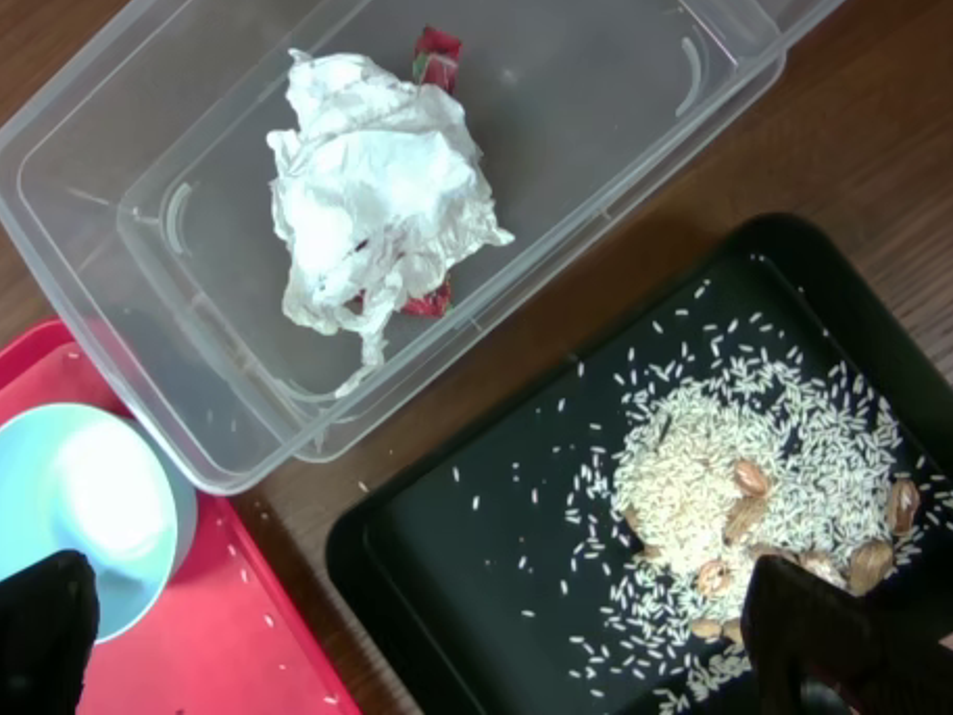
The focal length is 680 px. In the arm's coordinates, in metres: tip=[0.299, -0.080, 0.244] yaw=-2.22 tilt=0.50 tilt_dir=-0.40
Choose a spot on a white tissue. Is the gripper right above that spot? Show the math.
White tissue: pixel (380, 190)
Spot straight below the gripper: (488, 432)
Error right in the image ≈ -0.047 m
Error up in the image ≈ 0.114 m
Image right, in the arm's axes = (cos(yaw), sin(yaw)) = (cos(-2.22), sin(-2.22)) = (-0.605, -0.797)
Image up, in the arm's axes = (-sin(yaw), cos(yaw)) = (0.797, -0.605)
Move = error right * image right + error up * image up = -0.047 * (-0.605, -0.797) + 0.114 * (0.797, -0.605) = (0.119, -0.032) m
Goal = tip + move = (0.299, -0.080) + (0.119, -0.032) = (0.418, -0.112) m
Length of the move = sqrt(0.119^2 + (-0.032)^2) = 0.123 m
Lined up (within 0.02 m)? 0.123 >= 0.02, so no
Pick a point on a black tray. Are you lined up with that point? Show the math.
Black tray: pixel (432, 582)
Spot straight below the gripper: (488, 432)
Error right in the image ≈ -0.029 m
Error up in the image ≈ -0.078 m
Image right, in the arm's axes = (cos(yaw), sin(yaw)) = (cos(-2.22), sin(-2.22)) = (-0.605, -0.797)
Image up, in the arm's axes = (-sin(yaw), cos(yaw)) = (0.797, -0.605)
Move = error right * image right + error up * image up = -0.029 * (-0.605, -0.797) + (-0.078) * (0.797, -0.605) = (-0.045, 0.070) m
Goal = tip + move = (0.299, -0.080) + (-0.045, 0.070) = (0.254, -0.010) m
Length of the move = sqrt((-0.045)^2 + 0.070^2) = 0.083 m
Lined up (within 0.02 m)? 0.083 >= 0.02, so no
